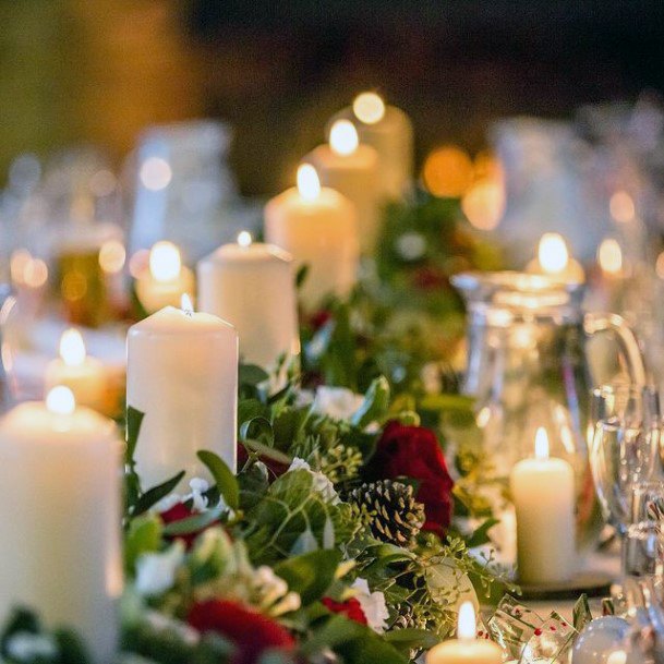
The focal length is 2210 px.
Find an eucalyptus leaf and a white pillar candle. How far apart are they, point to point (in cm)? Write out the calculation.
Eucalyptus leaf: at (310, 574), depth ≈ 126.0 cm
White pillar candle: at (181, 391), depth ≈ 134.4 cm
Gap across the image ≈ 12.9 cm
Depth gap = 134.4 - 126.0 = 8.4 cm
Straight-line distance = √(gap across the image² + depth gap²) = √(12.9² + 8.4²) = 15.4 cm
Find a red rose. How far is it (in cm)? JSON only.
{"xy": [417, 467], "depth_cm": 149.9}
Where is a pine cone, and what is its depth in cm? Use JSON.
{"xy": [390, 510], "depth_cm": 143.2}
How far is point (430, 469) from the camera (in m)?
1.507
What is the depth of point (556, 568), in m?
1.659
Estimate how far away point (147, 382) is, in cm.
135.1
